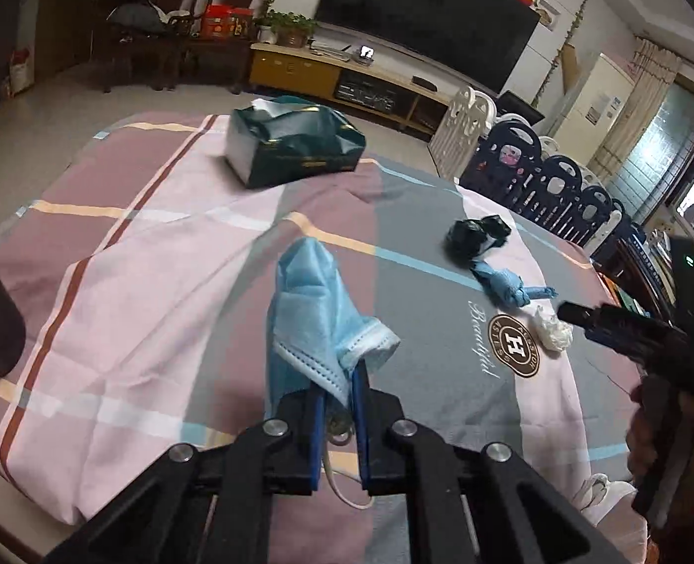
closer one (the pale blue pleated face mask at (317, 316), the worktop at (150, 292))	pale blue pleated face mask
viewer distance to the spot at pixel (261, 231) (mm)	281
depth of the spot at pixel (562, 350) (mm)	303
point-to-point distance the worktop at (150, 292)–the pale blue pleated face mask at (317, 316) (mm)	174
spatial distance the spot at pixel (562, 350) to the spot at pixel (381, 211) (mm)	292
closer: the spot at pixel (494, 121) or the spot at pixel (203, 362)	spot at pixel (203, 362)
